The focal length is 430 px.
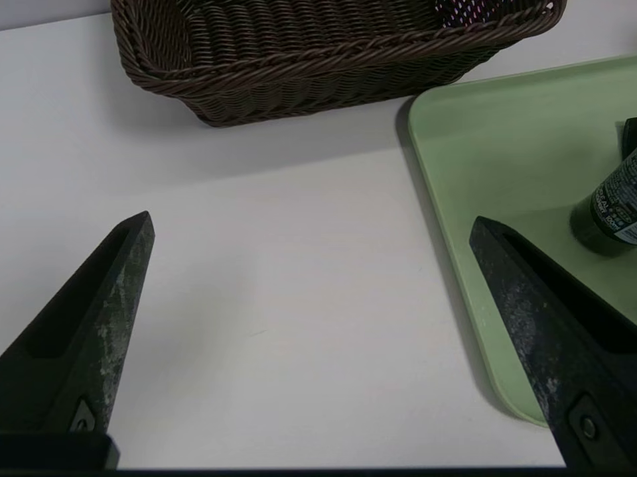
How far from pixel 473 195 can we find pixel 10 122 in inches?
16.10

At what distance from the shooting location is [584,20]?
422 millimetres

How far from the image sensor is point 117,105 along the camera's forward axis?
373mm

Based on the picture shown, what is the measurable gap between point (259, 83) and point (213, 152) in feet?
0.345

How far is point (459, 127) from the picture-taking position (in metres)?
0.372

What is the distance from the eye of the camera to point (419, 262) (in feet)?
1.081

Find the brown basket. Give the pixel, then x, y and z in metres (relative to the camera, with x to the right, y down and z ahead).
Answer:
(318,60), at (0.000, -0.112, 0.270)

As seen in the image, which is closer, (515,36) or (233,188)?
(515,36)

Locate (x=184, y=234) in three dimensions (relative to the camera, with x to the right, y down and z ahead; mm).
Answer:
(-106, -3, 330)

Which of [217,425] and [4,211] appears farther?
[4,211]

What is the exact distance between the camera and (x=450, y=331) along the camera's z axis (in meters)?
0.311

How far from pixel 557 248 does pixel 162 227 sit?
0.993 feet

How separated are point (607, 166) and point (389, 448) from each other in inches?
10.98

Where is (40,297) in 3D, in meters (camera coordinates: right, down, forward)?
(-0.214, 0.045, 0.308)

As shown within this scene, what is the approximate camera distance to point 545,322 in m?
0.094

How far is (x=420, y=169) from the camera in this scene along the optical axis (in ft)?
1.179

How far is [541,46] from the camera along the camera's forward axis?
0.409 metres

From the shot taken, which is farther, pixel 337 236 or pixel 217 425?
pixel 337 236
